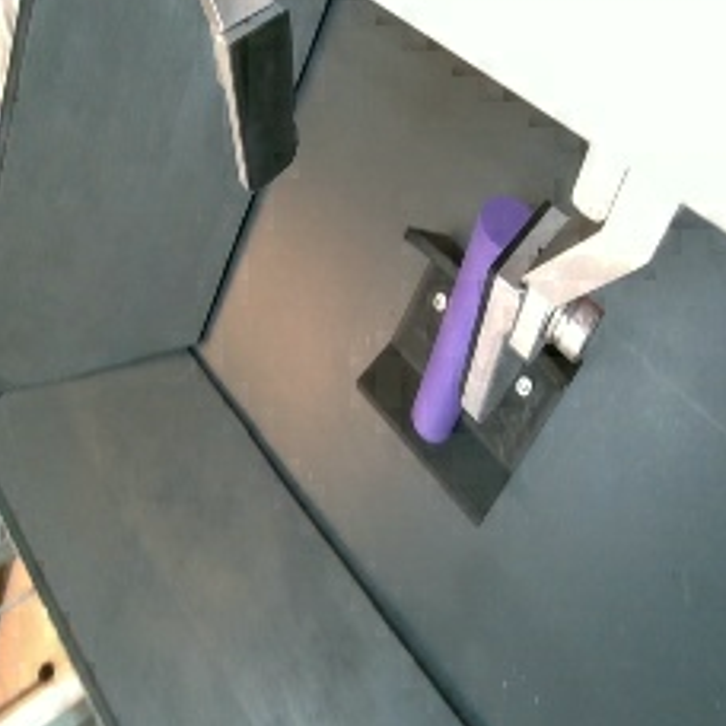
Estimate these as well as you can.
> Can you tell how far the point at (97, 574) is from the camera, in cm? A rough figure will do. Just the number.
43
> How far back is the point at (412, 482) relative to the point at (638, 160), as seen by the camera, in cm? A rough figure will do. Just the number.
34
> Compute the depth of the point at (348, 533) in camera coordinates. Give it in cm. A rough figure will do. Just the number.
45
